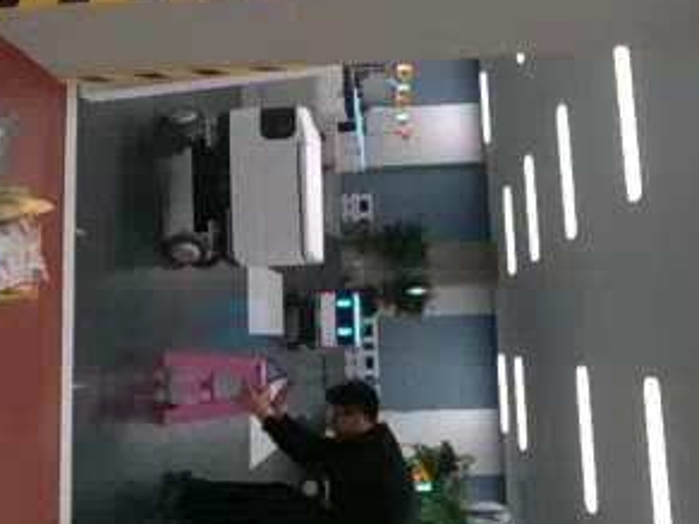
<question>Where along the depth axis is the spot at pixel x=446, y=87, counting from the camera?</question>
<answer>Somewhere near 932.9cm.</answer>
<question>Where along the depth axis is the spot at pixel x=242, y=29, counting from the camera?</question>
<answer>Somewhere near 255.4cm.</answer>
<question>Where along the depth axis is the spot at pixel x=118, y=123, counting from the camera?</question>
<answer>Somewhere near 361.5cm.</answer>
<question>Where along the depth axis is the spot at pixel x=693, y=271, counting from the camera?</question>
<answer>Somewhere near 537.3cm.</answer>
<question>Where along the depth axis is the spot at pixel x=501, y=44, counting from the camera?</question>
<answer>Somewhere near 279.8cm.</answer>
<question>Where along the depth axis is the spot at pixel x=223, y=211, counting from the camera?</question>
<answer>Somewhere near 439.4cm.</answer>
